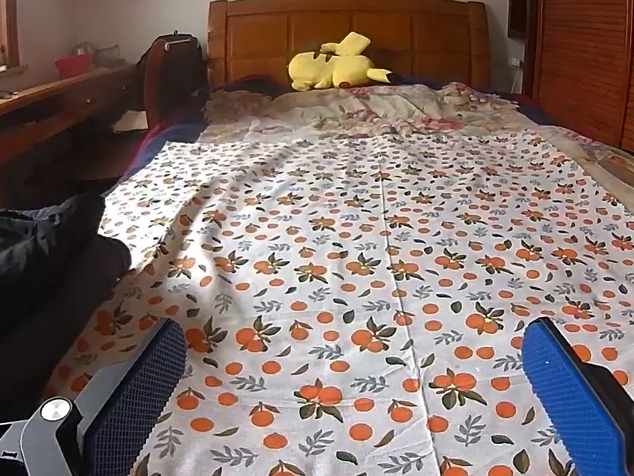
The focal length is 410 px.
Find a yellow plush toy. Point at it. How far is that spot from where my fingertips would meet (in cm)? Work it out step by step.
Where the fingertips would meet: pixel (352, 313), depth ≈ 13.1 cm
Yellow plush toy: pixel (347, 68), depth ≈ 184.6 cm
Forward = object depth − fingertip depth = 184.6 − 13.1 = 171.5 cm
Right of the fingertips ≈ -2.7 cm
Down from the fingertips ≈ -67.3 cm
Distance = √(forward² + right² + down²) = √(171.5² + (-2.7)² + (-67.3)²) = 184.3 cm
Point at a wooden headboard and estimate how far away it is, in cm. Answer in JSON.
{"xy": [421, 37], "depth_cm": 202.1}
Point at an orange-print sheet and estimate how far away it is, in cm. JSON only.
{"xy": [354, 431], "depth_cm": 33.0}
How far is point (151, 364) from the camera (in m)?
0.090
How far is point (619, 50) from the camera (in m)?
1.127
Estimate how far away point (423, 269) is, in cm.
60.2
